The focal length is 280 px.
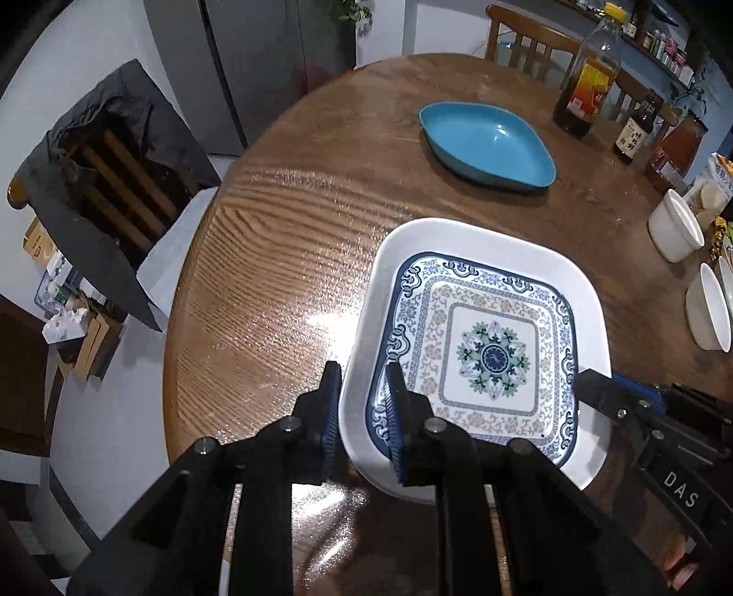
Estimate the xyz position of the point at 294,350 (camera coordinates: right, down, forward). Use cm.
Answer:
(-4.4, 3.0, 16.3)

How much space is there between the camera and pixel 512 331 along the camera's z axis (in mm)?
146

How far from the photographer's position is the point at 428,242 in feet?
0.541

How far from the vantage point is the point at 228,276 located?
0.602 ft

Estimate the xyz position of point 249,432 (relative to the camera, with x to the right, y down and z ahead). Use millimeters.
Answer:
(-70, 78, 142)

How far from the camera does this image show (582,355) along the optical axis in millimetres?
136

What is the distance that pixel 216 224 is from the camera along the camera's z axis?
0.204m

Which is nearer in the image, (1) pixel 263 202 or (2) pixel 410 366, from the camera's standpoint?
(2) pixel 410 366

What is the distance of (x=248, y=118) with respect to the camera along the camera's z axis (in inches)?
41.35

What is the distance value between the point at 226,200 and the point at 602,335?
30.5 centimetres

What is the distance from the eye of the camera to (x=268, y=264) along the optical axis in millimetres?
187

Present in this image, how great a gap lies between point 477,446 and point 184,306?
20.0 centimetres

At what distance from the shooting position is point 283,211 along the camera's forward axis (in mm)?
207

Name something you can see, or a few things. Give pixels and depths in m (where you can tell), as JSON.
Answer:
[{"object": "round table", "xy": [284, 257], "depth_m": 0.189}, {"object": "square plate", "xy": [486, 349], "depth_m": 0.141}, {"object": "chair", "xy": [110, 184]}, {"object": "white ramekin", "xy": [676, 227]}]

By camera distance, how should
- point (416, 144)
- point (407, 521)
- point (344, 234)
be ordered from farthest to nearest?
1. point (416, 144)
2. point (344, 234)
3. point (407, 521)

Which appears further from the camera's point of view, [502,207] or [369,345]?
[502,207]

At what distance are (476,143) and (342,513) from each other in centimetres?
33.1

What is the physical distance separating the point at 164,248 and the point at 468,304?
751 millimetres
